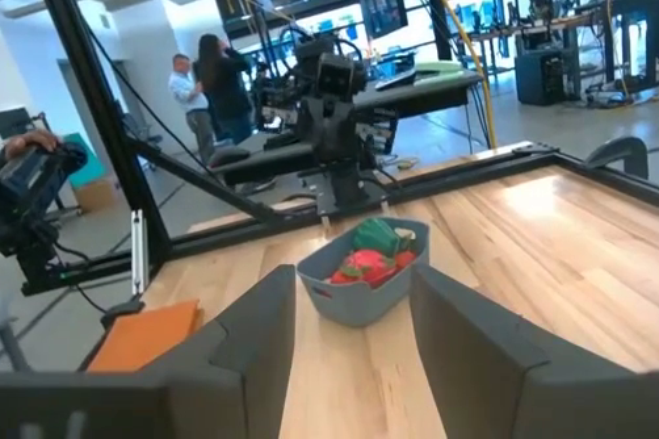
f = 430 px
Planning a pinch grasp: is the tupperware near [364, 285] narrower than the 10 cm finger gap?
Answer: no
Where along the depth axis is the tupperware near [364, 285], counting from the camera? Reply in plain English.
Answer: The tupperware near [364, 285] is at a depth of 43.0 cm.
